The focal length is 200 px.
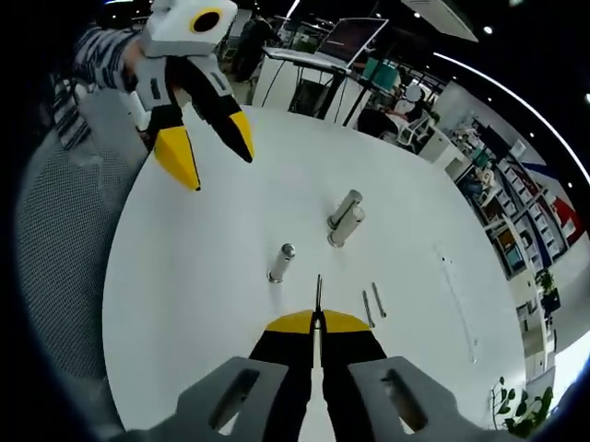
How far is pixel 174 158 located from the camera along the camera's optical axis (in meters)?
0.099

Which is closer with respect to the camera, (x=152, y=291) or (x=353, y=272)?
(x=152, y=291)

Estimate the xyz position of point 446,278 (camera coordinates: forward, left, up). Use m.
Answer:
(0.323, -0.293, -0.112)

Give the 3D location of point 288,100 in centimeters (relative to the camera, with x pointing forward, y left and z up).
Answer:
(170.7, 19.4, 127.9)

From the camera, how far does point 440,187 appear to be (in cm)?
62.2

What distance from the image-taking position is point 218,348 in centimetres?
14.5

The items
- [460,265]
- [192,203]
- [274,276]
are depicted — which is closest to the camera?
[274,276]

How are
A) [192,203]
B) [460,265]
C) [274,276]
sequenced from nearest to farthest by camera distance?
1. [274,276]
2. [192,203]
3. [460,265]

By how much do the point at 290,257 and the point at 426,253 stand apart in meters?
0.311

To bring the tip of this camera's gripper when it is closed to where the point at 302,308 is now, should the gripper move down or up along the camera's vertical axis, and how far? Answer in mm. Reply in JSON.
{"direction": "down", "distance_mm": 30}

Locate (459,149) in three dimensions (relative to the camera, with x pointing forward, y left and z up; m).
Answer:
(2.982, -3.247, 1.616)

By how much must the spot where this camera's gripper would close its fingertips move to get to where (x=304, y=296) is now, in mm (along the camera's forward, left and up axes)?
(86, 7, -18)

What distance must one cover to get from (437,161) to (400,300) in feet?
11.028

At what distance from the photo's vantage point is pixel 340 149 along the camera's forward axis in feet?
1.494

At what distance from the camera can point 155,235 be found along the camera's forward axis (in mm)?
182

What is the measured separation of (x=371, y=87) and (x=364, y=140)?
4.254ft

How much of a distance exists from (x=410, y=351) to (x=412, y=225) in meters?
0.262

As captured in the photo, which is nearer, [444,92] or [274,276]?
[274,276]

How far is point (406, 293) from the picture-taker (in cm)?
26.4

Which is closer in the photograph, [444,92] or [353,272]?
[353,272]

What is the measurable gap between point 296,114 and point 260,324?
1.762ft

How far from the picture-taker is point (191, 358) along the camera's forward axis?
12.8 cm

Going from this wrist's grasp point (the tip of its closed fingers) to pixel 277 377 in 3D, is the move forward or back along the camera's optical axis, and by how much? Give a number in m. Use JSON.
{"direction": "back", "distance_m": 0.078}

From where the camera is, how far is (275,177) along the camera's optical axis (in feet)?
1.014

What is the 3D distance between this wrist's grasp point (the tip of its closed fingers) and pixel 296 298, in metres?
0.085

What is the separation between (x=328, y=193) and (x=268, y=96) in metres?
1.911

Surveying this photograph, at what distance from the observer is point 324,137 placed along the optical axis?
46.5cm
